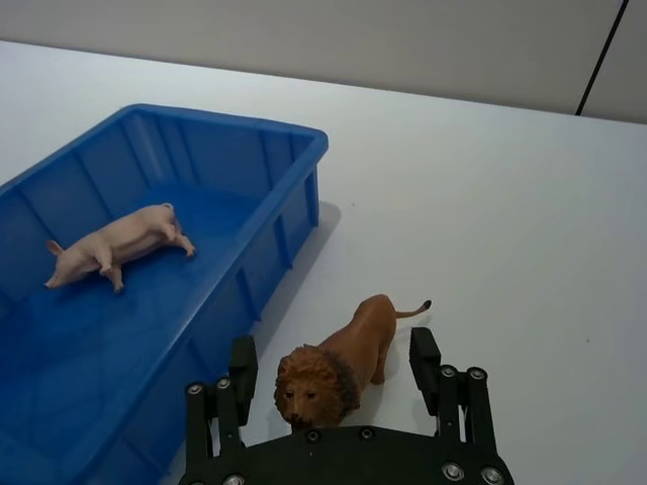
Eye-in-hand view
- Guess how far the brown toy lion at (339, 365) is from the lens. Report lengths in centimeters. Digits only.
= 15.9
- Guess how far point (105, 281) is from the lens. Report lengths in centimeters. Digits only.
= 27.8
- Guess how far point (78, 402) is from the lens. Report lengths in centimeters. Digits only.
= 21.9
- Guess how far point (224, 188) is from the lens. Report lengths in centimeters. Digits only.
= 33.6
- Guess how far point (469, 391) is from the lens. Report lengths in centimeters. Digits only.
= 14.4
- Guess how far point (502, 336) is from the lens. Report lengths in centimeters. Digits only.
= 23.4
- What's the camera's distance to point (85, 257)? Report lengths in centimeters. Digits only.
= 26.4
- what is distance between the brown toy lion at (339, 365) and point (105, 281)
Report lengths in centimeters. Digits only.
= 20.0
